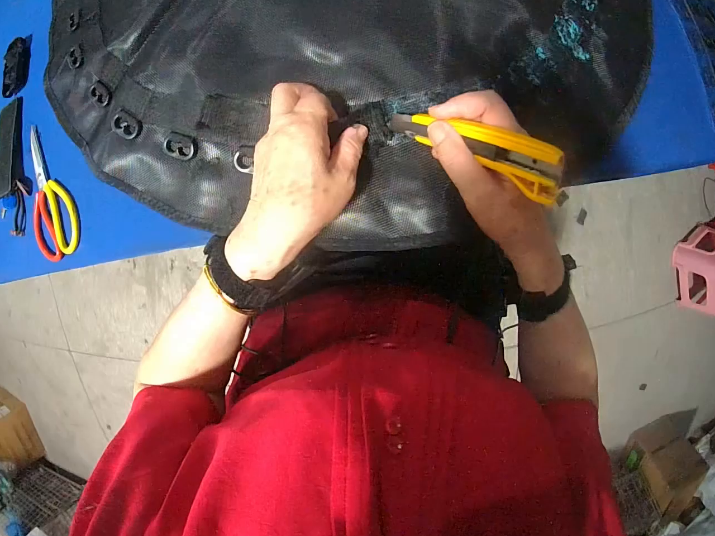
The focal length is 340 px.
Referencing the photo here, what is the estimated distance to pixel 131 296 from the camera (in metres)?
1.168

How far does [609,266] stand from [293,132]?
4.030ft

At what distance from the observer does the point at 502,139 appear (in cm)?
20.7

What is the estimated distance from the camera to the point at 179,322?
271 mm

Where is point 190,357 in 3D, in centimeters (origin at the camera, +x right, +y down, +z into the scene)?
(-14.5, 8.3, 27.2)

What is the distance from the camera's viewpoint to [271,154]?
23.7 centimetres

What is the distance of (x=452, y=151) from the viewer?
0.232 m

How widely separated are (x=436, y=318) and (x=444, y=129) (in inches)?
8.58

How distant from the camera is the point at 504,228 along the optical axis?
245mm

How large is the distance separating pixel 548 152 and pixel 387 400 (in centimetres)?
18.6

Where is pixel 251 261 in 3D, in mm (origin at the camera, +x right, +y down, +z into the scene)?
(-78, -4, 244)

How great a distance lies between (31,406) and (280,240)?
271.7cm

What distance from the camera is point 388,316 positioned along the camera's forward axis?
0.380 meters

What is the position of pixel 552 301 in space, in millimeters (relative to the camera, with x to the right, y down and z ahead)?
(181, 34, 280)

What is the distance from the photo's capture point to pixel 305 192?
0.771ft

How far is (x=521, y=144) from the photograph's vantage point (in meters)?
0.196
